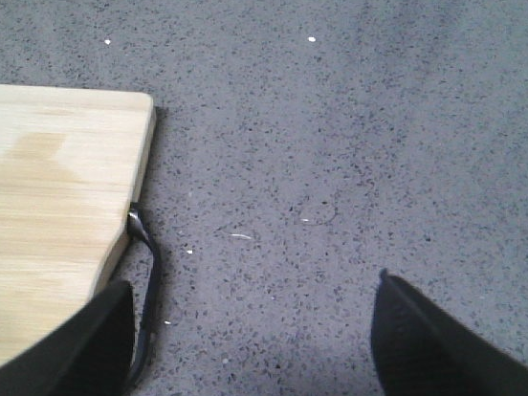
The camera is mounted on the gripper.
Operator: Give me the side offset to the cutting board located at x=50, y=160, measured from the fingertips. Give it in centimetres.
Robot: 11.5 centimetres to the left
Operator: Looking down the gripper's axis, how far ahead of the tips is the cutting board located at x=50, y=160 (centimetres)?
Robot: ~15.2 centimetres
